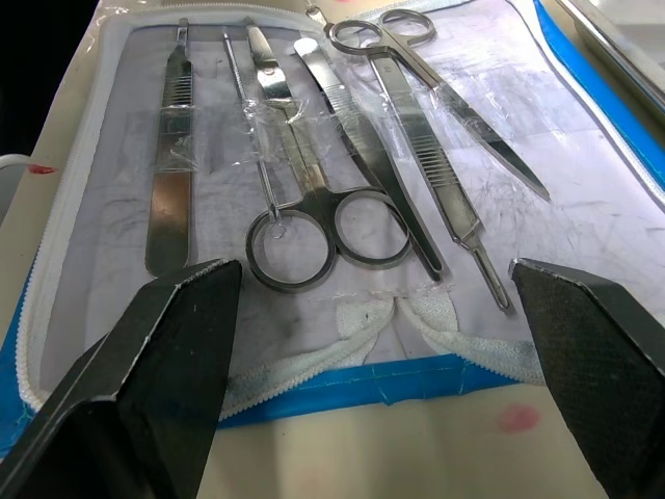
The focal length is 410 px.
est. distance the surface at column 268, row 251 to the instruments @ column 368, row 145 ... 1.9 inches
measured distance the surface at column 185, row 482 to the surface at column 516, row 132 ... 5.1 inches
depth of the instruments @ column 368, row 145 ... 5.0 inches
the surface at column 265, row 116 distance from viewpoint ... 5.3 inches
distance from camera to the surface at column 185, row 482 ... 2.6 inches
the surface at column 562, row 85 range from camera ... 5.7 inches
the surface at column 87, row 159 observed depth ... 4.8 inches
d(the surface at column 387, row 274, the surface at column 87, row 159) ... 3.7 inches
